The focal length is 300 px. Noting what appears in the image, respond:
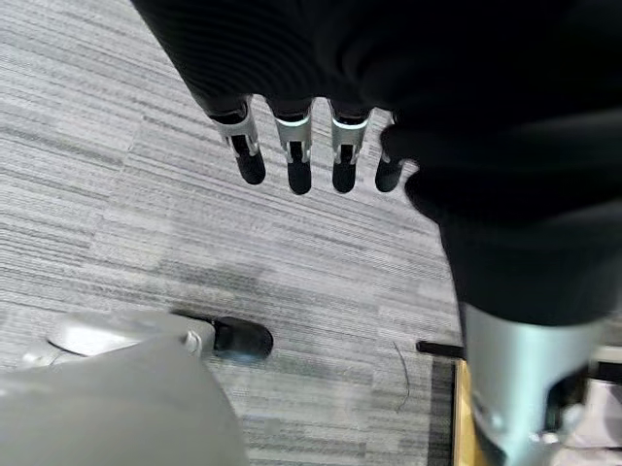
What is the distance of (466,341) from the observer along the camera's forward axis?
7.0cm

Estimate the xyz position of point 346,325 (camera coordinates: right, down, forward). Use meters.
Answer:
(0.056, 0.146, 0.589)

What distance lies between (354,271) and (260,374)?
0.26 m

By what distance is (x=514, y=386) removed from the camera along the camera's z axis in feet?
0.20

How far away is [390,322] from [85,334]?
0.51 meters

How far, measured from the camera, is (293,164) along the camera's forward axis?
167 millimetres

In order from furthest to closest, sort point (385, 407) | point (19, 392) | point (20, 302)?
1. point (385, 407)
2. point (20, 302)
3. point (19, 392)

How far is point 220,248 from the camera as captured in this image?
53.9 centimetres

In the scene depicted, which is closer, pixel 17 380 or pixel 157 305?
pixel 17 380

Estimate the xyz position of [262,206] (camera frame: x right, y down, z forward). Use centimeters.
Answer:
(-10.3, -8.3, 57.1)

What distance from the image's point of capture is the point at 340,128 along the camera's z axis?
0.444ft

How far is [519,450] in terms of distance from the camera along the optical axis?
0.07 metres

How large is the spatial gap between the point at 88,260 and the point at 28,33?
0.40 metres

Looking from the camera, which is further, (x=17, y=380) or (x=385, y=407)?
(x=385, y=407)

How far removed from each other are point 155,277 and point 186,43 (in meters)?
0.51

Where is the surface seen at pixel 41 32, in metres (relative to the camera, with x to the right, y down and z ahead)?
(-0.470, -0.371, 0.507)

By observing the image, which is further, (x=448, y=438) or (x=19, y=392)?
(x=448, y=438)

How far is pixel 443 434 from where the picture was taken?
613mm

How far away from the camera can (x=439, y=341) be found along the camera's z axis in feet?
2.09

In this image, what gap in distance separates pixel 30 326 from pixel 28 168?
0.25m

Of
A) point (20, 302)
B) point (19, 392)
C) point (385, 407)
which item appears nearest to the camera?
point (19, 392)

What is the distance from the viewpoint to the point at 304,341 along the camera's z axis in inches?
22.16

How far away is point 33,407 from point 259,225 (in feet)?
1.56
